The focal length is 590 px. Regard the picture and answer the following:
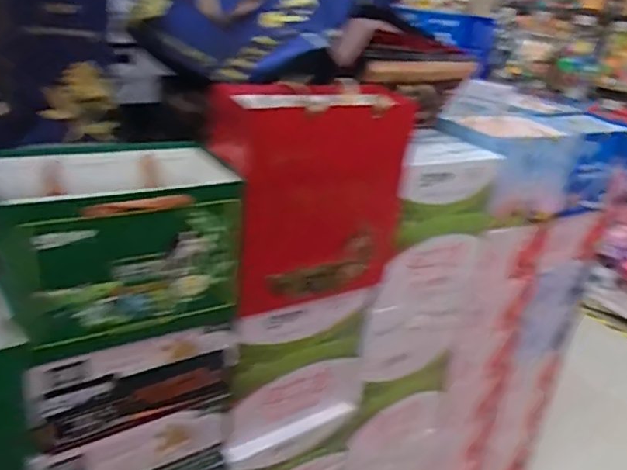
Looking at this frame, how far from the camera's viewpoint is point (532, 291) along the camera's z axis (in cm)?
140.9

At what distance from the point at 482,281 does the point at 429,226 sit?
0.27 m

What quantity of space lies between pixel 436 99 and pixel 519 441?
43.25 inches

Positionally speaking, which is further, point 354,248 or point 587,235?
point 587,235

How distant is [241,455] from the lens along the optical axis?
3.299 ft

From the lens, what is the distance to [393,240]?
1001 mm

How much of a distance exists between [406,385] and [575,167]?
2.022 feet

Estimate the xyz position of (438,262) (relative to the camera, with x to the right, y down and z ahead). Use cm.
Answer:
(24.0, 5.3, 111.8)

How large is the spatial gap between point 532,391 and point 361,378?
2.417 feet

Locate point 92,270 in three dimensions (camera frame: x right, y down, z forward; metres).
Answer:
(-0.258, 0.042, 0.718)

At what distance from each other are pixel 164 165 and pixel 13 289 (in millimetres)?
266

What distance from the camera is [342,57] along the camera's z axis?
1047 mm

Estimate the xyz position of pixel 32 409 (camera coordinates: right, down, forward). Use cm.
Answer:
(-33.7, 21.1, 74.0)

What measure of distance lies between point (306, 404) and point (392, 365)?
200mm

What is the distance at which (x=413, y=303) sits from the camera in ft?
3.68

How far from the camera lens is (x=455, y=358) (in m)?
1.29

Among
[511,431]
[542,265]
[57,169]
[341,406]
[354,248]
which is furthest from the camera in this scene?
[511,431]

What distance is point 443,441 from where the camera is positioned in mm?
1423

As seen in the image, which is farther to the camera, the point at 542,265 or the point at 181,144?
the point at 542,265

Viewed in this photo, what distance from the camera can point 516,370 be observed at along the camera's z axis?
1503mm

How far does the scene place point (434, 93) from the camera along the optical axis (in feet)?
3.62

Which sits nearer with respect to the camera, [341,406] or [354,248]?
[354,248]

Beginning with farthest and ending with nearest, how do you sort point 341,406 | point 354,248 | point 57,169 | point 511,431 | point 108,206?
point 511,431 > point 341,406 > point 354,248 > point 57,169 > point 108,206
